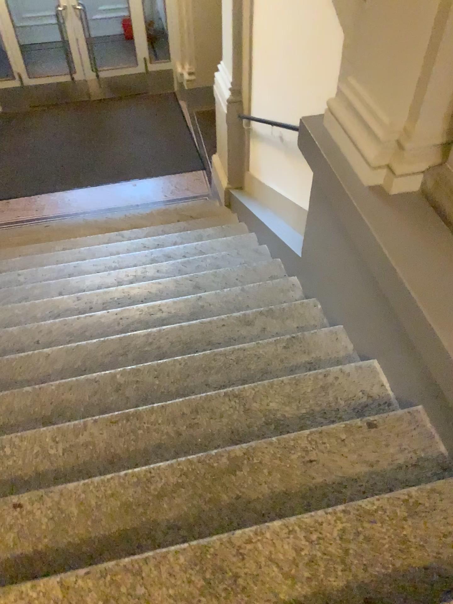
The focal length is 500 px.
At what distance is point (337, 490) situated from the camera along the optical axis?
5.56 ft

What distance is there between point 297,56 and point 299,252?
118cm

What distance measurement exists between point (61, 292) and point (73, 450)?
1.74 m

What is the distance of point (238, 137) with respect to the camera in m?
4.55

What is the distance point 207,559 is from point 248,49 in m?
3.69

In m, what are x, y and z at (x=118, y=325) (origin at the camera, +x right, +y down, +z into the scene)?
(-0.63, 0.18, 2.92)

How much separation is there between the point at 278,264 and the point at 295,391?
156 centimetres

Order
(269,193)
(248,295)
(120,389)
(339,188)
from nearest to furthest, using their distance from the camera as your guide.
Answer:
(339,188) < (120,389) < (248,295) < (269,193)

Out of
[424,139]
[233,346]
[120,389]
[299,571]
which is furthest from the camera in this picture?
[233,346]

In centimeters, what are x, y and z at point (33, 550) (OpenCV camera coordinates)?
(-61, 80, 158)

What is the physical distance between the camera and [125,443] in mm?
1991

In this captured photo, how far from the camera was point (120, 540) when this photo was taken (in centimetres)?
160

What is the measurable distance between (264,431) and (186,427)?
12.5 inches

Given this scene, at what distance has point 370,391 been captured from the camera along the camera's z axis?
2117 mm

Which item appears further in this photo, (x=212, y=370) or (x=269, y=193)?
(x=269, y=193)

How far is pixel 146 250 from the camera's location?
423cm

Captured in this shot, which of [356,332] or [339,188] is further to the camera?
[356,332]

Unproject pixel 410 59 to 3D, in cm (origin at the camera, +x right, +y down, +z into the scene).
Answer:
(65, -83, 176)

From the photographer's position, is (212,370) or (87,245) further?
(87,245)

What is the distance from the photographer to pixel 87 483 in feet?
5.66

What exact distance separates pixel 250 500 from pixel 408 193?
1328 mm

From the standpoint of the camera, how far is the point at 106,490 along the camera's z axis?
1.69 m

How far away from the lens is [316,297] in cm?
293
